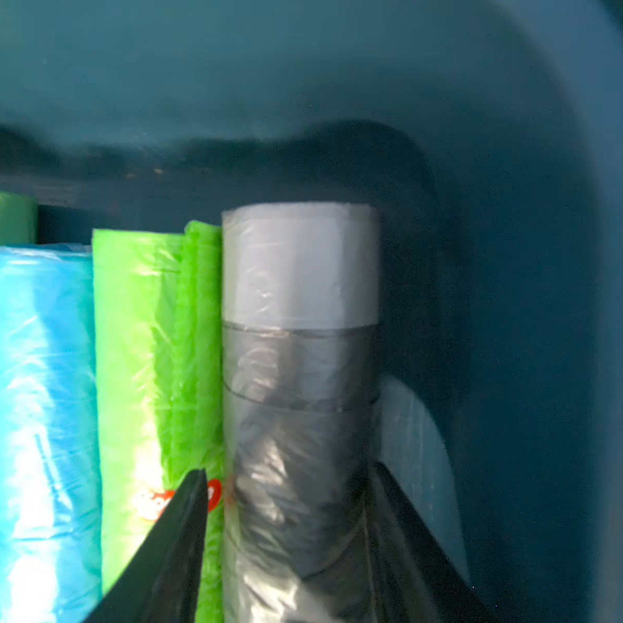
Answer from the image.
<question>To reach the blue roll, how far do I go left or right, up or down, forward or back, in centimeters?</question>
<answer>Left: 7.1 centimetres, up: 4.3 centimetres, forward: 2.3 centimetres</answer>
